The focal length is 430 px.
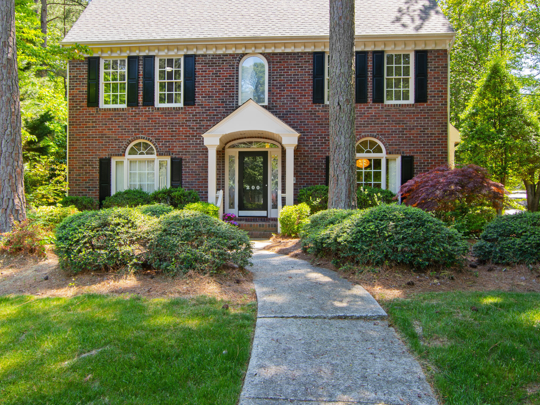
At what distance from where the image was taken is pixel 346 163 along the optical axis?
799cm

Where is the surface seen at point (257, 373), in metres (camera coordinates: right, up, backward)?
(-0.09, -1.22, -3.10)

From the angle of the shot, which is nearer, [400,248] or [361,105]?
[400,248]

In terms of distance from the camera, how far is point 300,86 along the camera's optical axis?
12273mm

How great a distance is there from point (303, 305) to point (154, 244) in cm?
225

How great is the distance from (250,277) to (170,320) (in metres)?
1.96

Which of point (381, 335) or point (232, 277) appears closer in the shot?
point (381, 335)

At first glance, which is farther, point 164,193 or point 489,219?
point 164,193

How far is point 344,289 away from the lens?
5.19 metres

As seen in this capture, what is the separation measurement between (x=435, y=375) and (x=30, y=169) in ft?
41.1

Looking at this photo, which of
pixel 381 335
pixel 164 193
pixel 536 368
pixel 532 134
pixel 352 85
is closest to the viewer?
pixel 536 368

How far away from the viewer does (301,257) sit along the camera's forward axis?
24.6 ft

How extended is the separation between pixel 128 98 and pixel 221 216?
4538 mm

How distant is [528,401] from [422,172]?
365 inches

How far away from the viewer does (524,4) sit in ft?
56.5

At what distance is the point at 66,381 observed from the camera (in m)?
2.89

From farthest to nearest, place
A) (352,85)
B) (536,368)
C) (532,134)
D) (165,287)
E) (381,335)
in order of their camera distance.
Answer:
1. (532,134)
2. (352,85)
3. (165,287)
4. (381,335)
5. (536,368)

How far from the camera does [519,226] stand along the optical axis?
6348mm

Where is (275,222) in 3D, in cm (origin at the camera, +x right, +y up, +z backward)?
(13, -53, -1183)

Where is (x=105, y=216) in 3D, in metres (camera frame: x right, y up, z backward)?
(-2.33, -0.19, -5.94)

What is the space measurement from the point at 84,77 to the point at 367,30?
8417mm

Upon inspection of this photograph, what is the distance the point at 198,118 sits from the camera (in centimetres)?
1236

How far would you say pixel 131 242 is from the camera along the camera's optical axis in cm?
581
